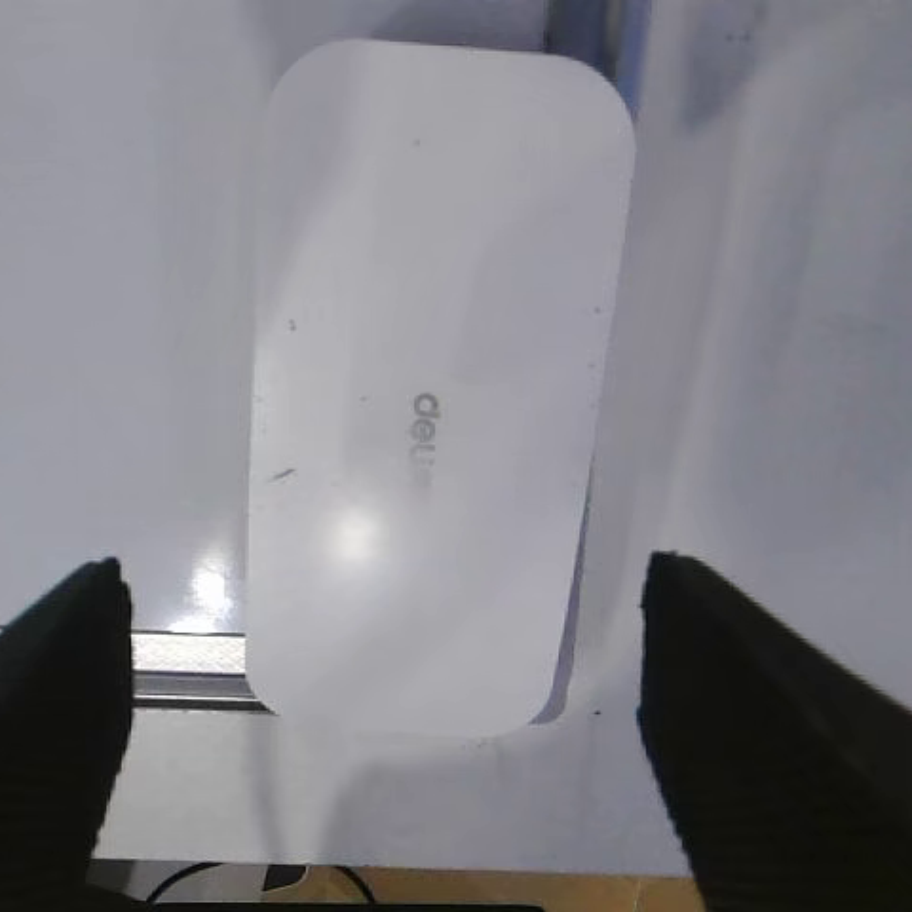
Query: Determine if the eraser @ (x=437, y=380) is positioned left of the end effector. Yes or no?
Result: No
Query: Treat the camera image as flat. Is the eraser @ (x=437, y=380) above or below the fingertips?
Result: Above
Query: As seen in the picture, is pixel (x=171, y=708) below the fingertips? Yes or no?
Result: Yes
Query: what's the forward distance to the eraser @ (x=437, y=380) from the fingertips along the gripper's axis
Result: 2.0 inches
